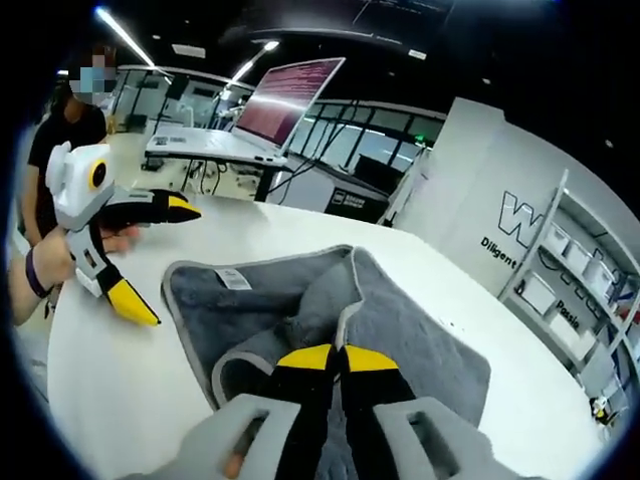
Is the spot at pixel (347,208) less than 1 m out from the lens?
nope
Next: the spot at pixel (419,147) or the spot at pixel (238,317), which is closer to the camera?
the spot at pixel (238,317)
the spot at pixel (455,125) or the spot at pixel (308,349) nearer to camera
the spot at pixel (308,349)
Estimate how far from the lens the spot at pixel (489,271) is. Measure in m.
1.89 m
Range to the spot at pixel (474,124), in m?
1.85 m
